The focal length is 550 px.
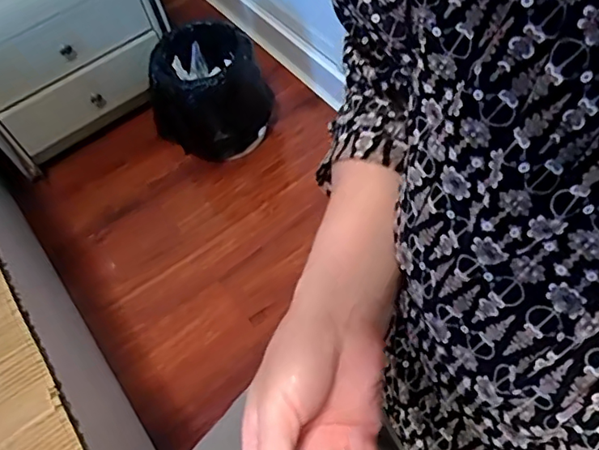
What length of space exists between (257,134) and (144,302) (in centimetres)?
50.8

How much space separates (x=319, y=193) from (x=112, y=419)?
631mm

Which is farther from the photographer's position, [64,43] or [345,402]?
[64,43]

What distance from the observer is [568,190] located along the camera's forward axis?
21.0 centimetres

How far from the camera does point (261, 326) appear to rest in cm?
110.8

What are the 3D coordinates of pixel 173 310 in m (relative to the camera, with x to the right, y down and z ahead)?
(-0.262, 0.179, 1.163)

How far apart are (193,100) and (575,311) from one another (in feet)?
3.54

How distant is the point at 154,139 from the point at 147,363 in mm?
669

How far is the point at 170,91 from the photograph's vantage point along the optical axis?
3.906 ft

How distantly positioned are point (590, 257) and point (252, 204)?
1096mm

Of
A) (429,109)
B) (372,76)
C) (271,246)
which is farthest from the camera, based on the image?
(271,246)

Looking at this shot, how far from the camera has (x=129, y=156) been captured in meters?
1.50

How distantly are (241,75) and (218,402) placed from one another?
71.2cm

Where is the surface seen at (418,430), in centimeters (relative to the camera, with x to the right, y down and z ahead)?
(8.1, 14.0, 37.7)

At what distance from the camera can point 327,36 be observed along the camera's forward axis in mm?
1534

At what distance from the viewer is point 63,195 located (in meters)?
1.46

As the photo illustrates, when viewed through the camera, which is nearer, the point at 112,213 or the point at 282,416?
the point at 282,416

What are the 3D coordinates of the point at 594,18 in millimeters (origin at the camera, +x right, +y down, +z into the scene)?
(98, -69, 181)

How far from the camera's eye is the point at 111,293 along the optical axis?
3.908ft

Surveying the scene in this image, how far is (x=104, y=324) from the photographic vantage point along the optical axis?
3.720 ft

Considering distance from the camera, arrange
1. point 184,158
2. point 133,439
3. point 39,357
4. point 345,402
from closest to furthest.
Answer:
point 345,402, point 39,357, point 133,439, point 184,158

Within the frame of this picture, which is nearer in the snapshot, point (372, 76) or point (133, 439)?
point (372, 76)

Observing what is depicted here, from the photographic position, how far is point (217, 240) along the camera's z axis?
1247 mm
